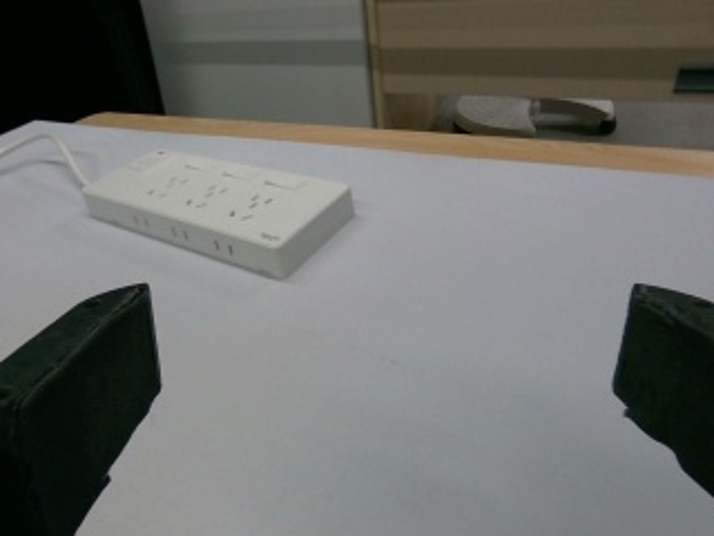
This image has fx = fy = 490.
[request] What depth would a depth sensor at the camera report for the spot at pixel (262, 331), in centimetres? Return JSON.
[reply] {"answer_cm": 26.6}
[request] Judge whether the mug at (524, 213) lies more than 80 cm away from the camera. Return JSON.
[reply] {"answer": null}
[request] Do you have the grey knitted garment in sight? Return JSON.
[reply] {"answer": false}
